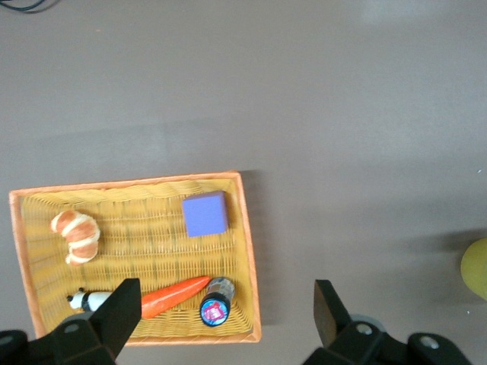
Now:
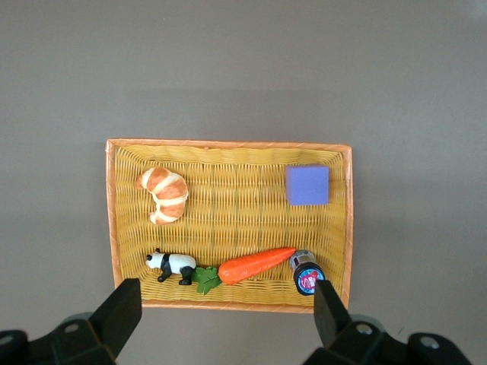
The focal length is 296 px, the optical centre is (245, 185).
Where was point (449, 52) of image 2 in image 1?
[341, 61]
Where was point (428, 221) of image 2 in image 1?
[347, 235]
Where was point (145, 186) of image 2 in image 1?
[56, 231]
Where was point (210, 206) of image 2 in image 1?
[126, 242]
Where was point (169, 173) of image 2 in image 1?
[76, 216]
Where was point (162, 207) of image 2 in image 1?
[73, 249]
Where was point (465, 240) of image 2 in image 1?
[389, 251]
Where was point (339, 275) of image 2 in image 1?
[251, 302]
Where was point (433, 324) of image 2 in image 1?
hidden
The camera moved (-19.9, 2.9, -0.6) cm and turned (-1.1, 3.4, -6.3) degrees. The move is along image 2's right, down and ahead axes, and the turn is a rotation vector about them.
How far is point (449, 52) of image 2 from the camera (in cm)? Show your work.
In image 1: (341, 61)
Lens distortion: small
With the camera's turn undone = (341, 61) rotated by (1.1, -3.4, 6.3) degrees = (336, 67)
Disparity in x = 336 − 449 = -113 px
Pixels from centre = 336 − 245 = 91 px
Depth = (focal length × move right − pixels from centre × move ahead) / disparity = (296 × (-19.9) − 91 × (-0.6)) / (-113) = (-5890.4 − (-54.6)) / (-113) = -5835.8 / (-113) = 51.6 cm
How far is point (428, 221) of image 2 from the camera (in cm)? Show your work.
In image 1: (347, 235)
Lens distortion: small
With the camera's turn undone = (347, 235) rotated by (1.1, -3.4, 6.3) degrees = (322, 238)
Disparity in x = 322 − 428 = -106 px
Pixels from centre = 322 − 245 = 77 px
Depth = (focal length × move right − pixels from centre × move ahead) / disparity = (296 × (-19.9) − 77 × (-0.6)) / (-106) = (-5890.4 − (-46.2)) / (-106) = -5844.2 / (-106) = 55.1 cm
